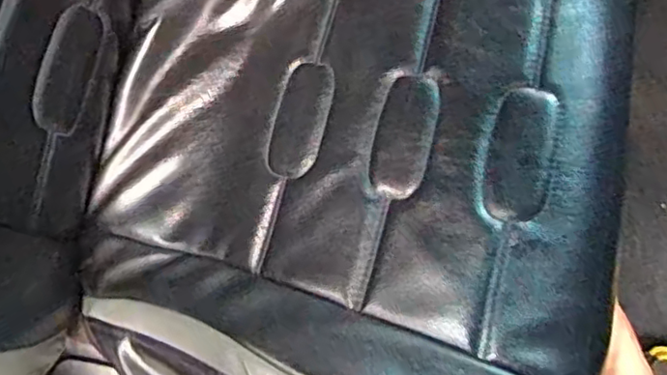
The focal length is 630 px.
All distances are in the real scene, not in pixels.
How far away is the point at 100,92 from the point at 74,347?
0.233 m

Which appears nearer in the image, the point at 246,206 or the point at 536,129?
the point at 536,129

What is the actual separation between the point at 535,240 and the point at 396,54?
209 mm

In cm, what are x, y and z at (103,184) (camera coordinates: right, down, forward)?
(-22.1, -0.5, 61.8)

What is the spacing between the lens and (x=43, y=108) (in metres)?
0.541

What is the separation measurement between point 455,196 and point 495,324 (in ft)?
0.349

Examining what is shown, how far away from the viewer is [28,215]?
52.9 cm

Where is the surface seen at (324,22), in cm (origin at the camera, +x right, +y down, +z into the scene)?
(-0.9, -16.4, 61.0)

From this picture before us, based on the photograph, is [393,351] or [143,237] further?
[143,237]

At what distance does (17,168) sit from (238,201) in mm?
185

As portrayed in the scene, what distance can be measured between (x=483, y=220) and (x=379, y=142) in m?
0.118

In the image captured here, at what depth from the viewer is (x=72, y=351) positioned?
23.00 inches

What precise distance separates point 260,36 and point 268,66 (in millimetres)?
34

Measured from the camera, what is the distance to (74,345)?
58.3cm

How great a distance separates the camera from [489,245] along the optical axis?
50.8 cm

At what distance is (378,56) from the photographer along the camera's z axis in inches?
22.78

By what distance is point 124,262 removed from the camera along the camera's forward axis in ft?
1.956

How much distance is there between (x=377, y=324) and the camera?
1.678ft

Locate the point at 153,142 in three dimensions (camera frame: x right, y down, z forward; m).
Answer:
(-0.178, -0.046, 0.627)

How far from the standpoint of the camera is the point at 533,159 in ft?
1.681

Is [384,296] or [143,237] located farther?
[143,237]
